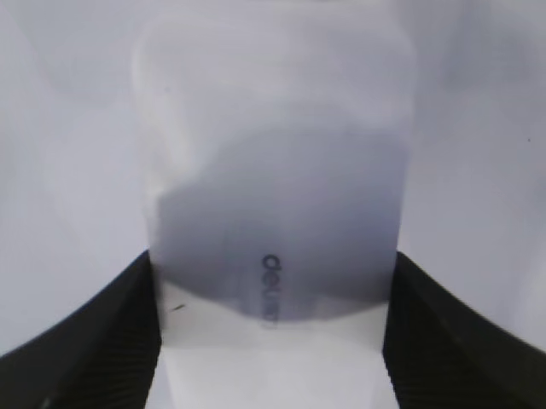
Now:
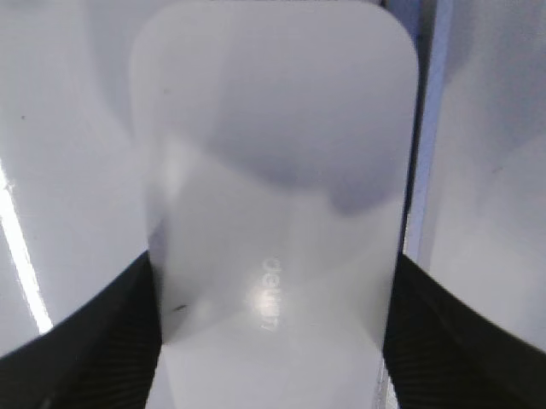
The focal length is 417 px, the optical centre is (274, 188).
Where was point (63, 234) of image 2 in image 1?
[152, 161]
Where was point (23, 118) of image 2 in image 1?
[148, 101]
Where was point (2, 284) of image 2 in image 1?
[113, 190]
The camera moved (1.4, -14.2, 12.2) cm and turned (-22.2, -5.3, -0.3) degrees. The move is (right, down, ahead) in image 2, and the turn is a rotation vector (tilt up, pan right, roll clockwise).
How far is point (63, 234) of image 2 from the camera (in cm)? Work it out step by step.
Same point in image 1: (152, 161)
Lens distortion: small
Corrected for the turn = (152, 161) rotated by (22.2, 5.3, 0.3) degrees = (183, -12)
Shift in y = -12 - 234 = -246 px
Pixels from centre = -12 - 188 = -200 px
Depth = (focal length * move down - pixels from centre * move ahead) / shift = (417 * (-14.2) - (-200) * 12.2) / (-246) = (-5921.4 - (-2440)) / (-246) = -3481.4 / (-246) = 14.2 cm
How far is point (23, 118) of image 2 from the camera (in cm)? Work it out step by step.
Same point in image 1: (148, 101)
Lens distortion: small
Corrected for the turn = (148, 101) rotated by (22.2, 5.3, 0.3) degrees = (172, -89)
Shift in y = -89 - 118 = -207 px
Pixels from centre = -89 - 188 = -277 px
Depth = (focal length * move down - pixels from centre * move ahead) / shift = (417 * (-14.2) - (-277) * 12.2) / (-207) = (-5921.4 - (-3379.4)) / (-207) = -2542 / (-207) = 12.3 cm
